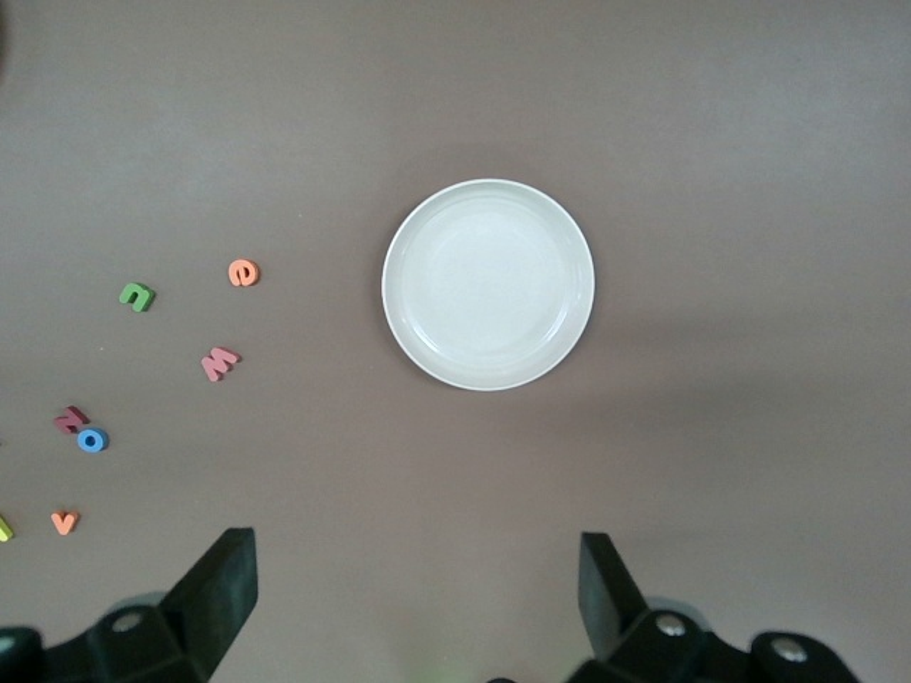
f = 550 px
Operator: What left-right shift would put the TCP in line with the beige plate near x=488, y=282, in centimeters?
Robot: That's 4.3 cm right.
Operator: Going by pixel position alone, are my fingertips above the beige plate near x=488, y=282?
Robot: No.
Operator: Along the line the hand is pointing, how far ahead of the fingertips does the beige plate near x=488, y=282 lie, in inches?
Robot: Roughly 15.0 in.
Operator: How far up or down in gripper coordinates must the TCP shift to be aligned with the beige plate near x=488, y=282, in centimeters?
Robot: It's 7.5 cm up in the gripper's frame.
